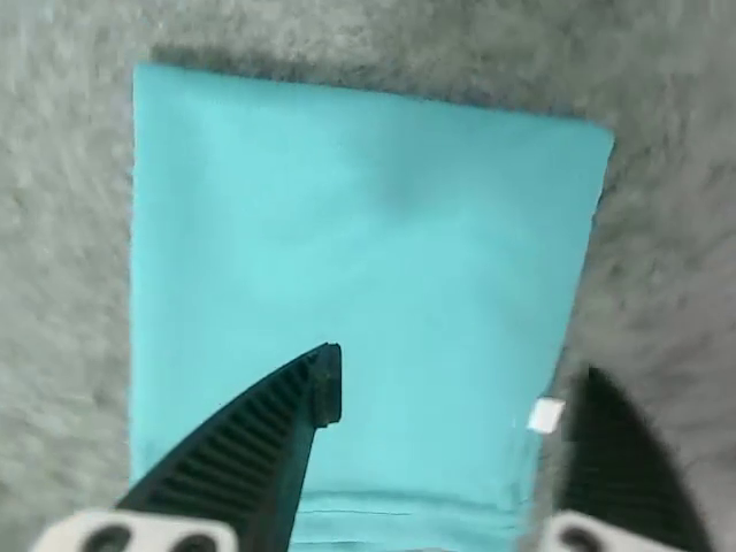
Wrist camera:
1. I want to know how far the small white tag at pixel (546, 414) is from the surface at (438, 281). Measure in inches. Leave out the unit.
2.9
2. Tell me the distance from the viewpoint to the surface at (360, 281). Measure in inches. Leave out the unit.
7.0
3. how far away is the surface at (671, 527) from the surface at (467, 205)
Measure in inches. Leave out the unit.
4.3
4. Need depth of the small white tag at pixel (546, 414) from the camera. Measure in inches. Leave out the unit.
8.0
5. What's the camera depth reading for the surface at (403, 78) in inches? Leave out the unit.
6.5
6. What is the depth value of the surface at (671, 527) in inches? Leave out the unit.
3.0
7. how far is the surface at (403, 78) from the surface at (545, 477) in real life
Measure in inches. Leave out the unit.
6.5
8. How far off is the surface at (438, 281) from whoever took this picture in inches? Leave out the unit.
6.9
